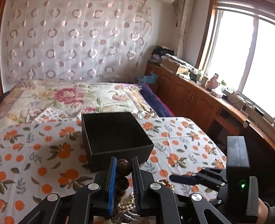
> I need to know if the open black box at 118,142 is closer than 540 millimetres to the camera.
yes
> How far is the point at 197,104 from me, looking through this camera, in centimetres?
about 147.3 centimetres
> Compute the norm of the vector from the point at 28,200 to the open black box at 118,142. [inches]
about 9.6 inches
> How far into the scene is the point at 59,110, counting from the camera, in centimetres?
about 83.6 centimetres
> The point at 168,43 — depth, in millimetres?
about 2221 millimetres
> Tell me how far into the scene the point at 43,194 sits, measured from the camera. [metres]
about 0.152 metres
